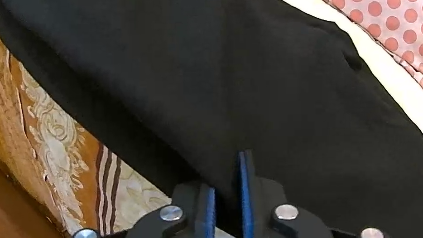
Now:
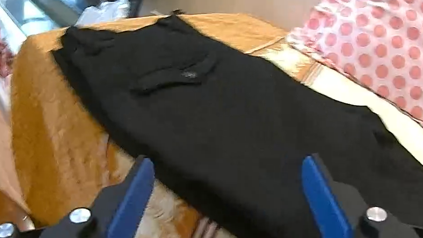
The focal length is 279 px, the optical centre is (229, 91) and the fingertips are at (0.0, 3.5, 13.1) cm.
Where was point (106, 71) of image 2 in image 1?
out of view
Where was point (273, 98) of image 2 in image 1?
out of view
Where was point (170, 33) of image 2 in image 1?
out of view
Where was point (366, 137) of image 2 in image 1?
[333, 53]
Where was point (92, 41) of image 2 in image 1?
out of view
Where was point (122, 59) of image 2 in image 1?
out of view
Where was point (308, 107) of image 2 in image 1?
[262, 9]
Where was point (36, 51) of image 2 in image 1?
out of view
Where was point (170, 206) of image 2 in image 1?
[70, 127]
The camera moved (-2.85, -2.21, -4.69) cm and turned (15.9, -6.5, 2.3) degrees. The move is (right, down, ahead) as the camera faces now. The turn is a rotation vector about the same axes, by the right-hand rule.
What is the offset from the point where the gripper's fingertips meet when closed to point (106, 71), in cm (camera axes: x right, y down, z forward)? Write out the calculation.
Same point in image 1: out of view, so can't triangulate
Estimated depth ≈ 20.4 cm
Right of the camera ≈ -9.7 cm
Down from the camera ≈ -1.6 cm
Offset = (right, down, depth) − fingertips = (-9.7, -1.6, 20.4) − (0.0, 3.5, 13.1) = (-9.7, -5.1, 7.3) cm
Would closing now pinch that exact spot? no
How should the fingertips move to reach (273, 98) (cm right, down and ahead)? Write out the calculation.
Same point in image 1: out of view, so can't triangulate
Estimated depth ≈ 25.6 cm
Right of the camera = (x − centre x) × depth ÷ focal length = (273 − 229) × 25.6 ÷ 279 = 4.0 cm
Down from the camera = (y − centre y) × depth ÷ focal length = (98 − 91) × 25.6 ÷ 279 = 0.6 cm
Offset = (right, down, depth) − fingertips = (4.0, 0.6, 25.6) − (0.0, 3.5, 13.1) = (4.0, -2.9, 12.5) cm
Would closing now pinch that exact spot? no
